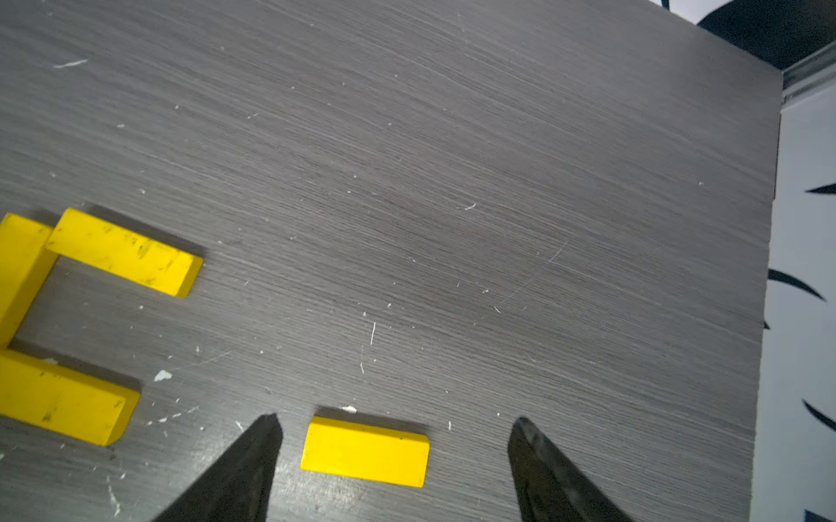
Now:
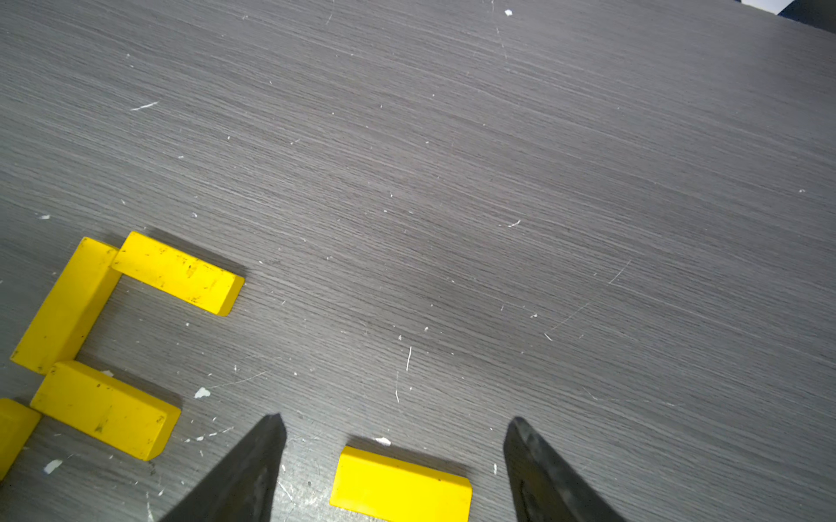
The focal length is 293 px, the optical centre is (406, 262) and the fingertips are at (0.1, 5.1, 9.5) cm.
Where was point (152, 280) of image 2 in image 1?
[97, 262]
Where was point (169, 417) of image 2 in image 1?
[128, 402]
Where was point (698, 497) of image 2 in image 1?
[608, 434]
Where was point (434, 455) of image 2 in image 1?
[396, 417]
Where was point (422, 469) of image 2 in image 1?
[385, 431]
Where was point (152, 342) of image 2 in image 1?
[101, 326]
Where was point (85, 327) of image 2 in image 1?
[19, 312]
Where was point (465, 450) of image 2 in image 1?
[424, 412]
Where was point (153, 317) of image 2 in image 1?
[100, 300]
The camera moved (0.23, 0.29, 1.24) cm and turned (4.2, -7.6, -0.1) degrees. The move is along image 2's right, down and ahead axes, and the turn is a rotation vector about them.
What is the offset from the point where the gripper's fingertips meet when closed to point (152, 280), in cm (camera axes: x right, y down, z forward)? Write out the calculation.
In image 1: (97, 262)
Lens distortion: small
Without the rotation = (97, 262) rotated by (-4.2, 7.6, 0.1) degrees = (169, 282)
Parallax in x = 169 − 152 = 17 px
Pixels from centre = 169 − 406 = -237 px
Depth = (focal length × move right − pixels from centre × move ahead) / parallax = (293 × 0.23 − (-237) × 1.24) / 17 = (67.39 − (-293.88)) / 17 = 361.27 / 17 = 21.3 cm
Right of the camera = (x − centre x) × depth / focal length = (152 − 406) × 21.3 / 293 = -18.5 cm
Down from the camera = (y − centre y) × depth / focal length = (280 − 262) × 21.3 / 293 = 1.3 cm
Offset = (right, down, depth) − fingertips = (-18.5, 1.3, 21.3) − (0.1, 5.1, 9.5) = (-18.6, -3.8, 11.8) cm
Would closing now pinch that exact spot? no
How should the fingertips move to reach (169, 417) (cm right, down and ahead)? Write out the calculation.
In image 1: (128, 402)
Lens distortion: small
Without the rotation = (128, 402) rotated by (-4.2, 7.6, 0.1) degrees = (186, 412)
Parallax in x = 186 − 169 = 17 px
Pixels from centre = 186 − 406 = -220 px
Depth = (focal length × move right − pixels from centre × move ahead) / parallax = (293 × 0.23 − (-220) × 1.24) / 17 = (67.39 − (-272.8)) / 17 = 340.19 / 17 = 20.0 cm
Right of the camera ≈ -16.2 cm
Down from the camera ≈ 9.9 cm
Offset = (right, down, depth) − fingertips = (-16.2, 9.9, 20.0) − (0.1, 5.1, 9.5) = (-16.3, 4.8, 10.5) cm
Would closing now pinch that exact spot? no
